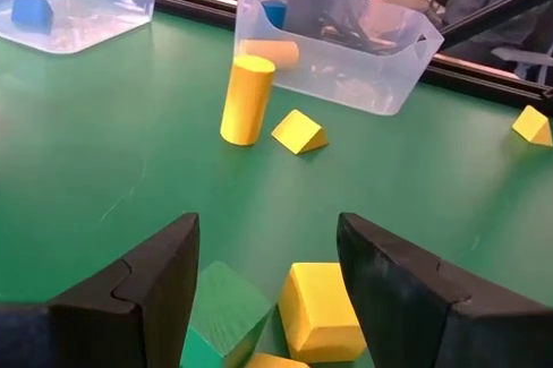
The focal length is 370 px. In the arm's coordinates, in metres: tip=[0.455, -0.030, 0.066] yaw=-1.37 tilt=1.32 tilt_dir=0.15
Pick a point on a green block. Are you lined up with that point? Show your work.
Green block: pixel (231, 317)
Spot straight below the gripper: (246, 313)
Gap right in the image ~ -0.005 m
Gap up in the image ~ -0.002 m
Image right, in the arm's axes = (cos(yaw), sin(yaw)) = (cos(-1.37), sin(-1.37)) = (0.199, -0.980)
Image up, in the arm's axes = (-sin(yaw), cos(yaw)) = (0.980, 0.199)
Move = gap right * image right + gap up * image up = -0.005 * (0.199, -0.980) + (-0.002) * (0.980, 0.199) = (-0.003, 0.005) m
New position = tip + move = (0.455, -0.030) + (-0.003, 0.005) = (0.452, -0.025) m
Distance to move = sqrt((-0.003)**2 + 0.005**2) = 0.006 m
Lined up (within 0.02 m)? 0.006 < 0.02, so yes
